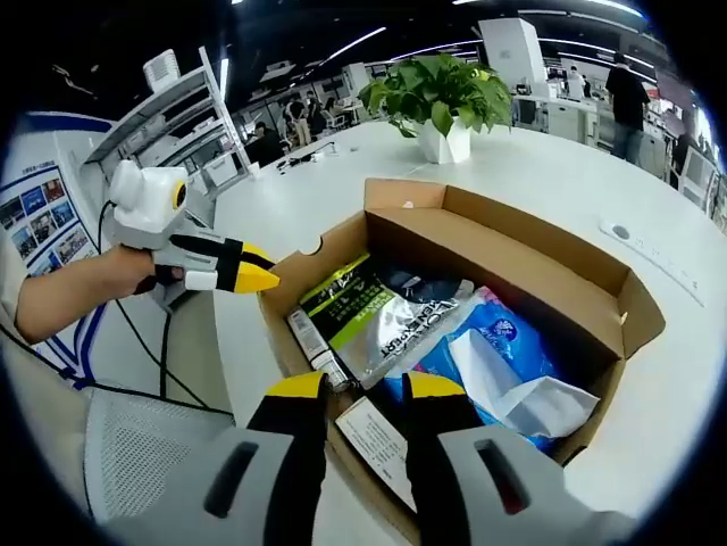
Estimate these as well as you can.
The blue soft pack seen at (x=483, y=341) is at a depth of 5 in.
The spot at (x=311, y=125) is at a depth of 190 in.
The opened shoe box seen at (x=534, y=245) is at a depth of 10 in.
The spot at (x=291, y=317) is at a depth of 10 in.
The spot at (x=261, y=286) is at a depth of 9 in.
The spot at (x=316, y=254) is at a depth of 10 in.
